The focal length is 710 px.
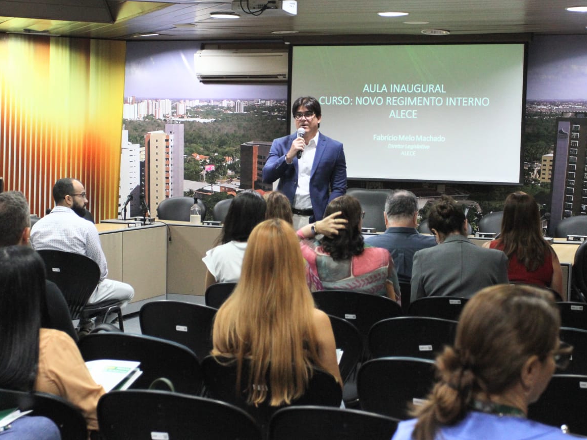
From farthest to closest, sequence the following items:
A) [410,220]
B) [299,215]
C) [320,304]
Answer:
[299,215]
[410,220]
[320,304]

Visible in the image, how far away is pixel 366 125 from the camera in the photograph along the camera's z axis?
28.2ft

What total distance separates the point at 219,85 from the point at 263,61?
31.2 inches

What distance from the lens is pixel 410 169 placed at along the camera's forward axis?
8449 millimetres

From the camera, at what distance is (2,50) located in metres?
8.65

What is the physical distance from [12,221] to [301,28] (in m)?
5.40

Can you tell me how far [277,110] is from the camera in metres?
9.21

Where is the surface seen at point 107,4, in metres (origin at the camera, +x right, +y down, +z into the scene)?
(-1.89, -2.19, 7.23)

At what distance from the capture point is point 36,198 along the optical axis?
9088 millimetres

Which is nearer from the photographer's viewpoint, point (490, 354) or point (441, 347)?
point (490, 354)

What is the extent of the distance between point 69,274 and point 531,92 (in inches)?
226

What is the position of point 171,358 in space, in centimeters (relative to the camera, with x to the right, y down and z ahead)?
(-42, 47, 244)

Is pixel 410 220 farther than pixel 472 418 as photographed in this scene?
Yes

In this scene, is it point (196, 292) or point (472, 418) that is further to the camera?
point (196, 292)

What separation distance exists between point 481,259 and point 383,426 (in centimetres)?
197

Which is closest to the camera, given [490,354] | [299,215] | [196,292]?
[490,354]

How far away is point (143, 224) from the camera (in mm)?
6703

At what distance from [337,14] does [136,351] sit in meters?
5.12

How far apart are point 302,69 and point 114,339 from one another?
6.57m

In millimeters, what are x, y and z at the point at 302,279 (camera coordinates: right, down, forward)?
(32, 205, 2434)

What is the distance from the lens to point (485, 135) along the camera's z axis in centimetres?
815

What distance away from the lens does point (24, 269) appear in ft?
7.07

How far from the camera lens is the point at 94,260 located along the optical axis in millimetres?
4683
